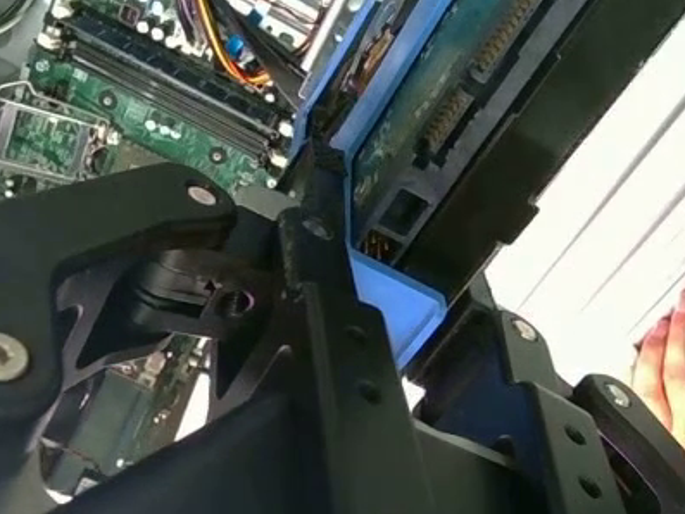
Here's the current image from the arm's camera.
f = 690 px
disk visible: Yep
